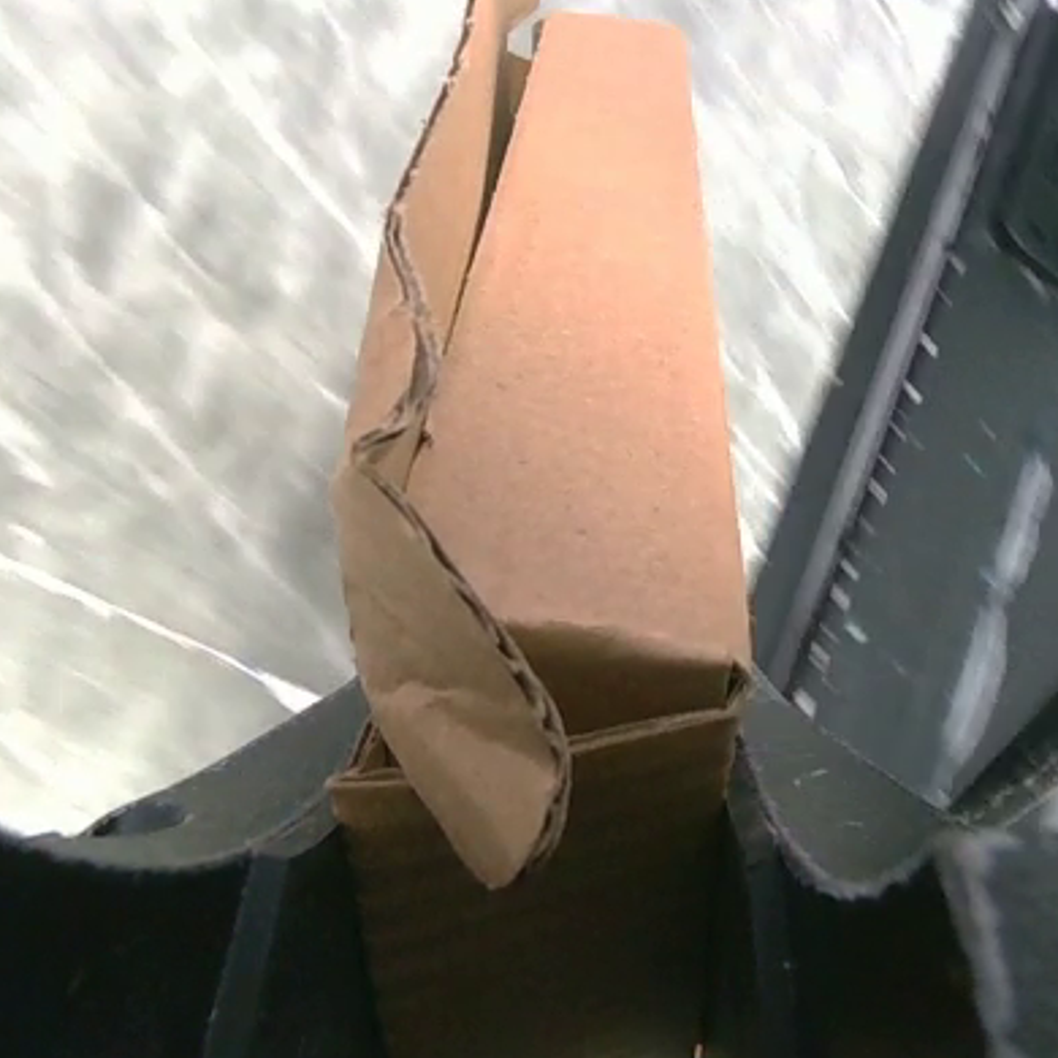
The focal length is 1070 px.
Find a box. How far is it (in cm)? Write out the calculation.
Location: (533, 495)
Opposite edges: (340, 523), (736, 523)
Span in pixels = 736 - 340 = 396 px
Actual span ≈ 3.4 cm
Depth = focal length * actual span / span in pixels = 1070 * 3.4 / 396 = 9.2 cm
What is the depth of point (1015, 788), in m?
0.11
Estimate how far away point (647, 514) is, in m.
0.09
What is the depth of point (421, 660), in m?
0.08
